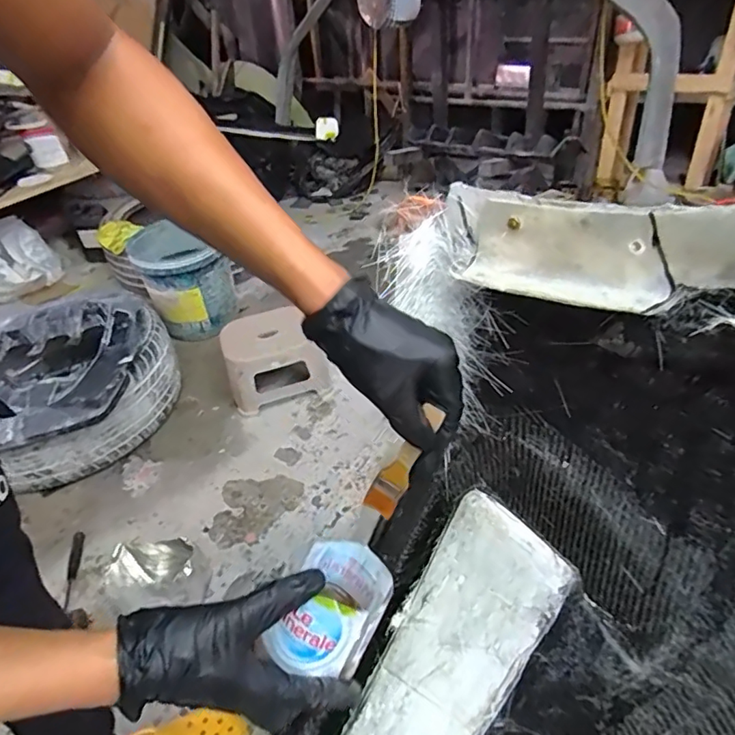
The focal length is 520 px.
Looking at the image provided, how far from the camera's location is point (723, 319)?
0.31 metres

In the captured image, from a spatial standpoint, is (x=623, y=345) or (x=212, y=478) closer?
(x=623, y=345)

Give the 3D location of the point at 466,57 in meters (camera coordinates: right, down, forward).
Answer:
(0.460, -1.438, 2.402)

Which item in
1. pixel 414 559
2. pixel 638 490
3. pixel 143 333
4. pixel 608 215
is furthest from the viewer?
pixel 143 333

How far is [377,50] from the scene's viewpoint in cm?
252.5

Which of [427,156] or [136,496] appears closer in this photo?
[136,496]

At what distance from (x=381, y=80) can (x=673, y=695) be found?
9.124ft

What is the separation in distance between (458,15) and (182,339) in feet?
6.08

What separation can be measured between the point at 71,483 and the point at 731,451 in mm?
1325

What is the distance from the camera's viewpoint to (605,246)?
1.179 ft

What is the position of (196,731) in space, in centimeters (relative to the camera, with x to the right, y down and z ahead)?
(-25.9, 55.2, 78.6)

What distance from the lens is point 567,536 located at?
44.5 cm

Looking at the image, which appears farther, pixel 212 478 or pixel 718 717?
pixel 212 478

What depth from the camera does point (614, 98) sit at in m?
2.02

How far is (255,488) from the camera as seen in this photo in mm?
1201

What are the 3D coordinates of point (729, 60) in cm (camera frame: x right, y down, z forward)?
(124.6, -105.5, 178.3)

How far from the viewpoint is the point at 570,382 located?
16.88 inches

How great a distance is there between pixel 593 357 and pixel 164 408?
1.21m

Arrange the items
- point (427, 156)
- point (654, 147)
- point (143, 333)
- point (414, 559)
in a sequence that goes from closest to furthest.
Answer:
1. point (414, 559)
2. point (143, 333)
3. point (654, 147)
4. point (427, 156)

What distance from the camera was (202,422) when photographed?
141.7 centimetres

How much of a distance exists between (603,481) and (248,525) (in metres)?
0.87

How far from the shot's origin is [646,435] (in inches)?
15.74

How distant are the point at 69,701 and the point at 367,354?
26.8 centimetres
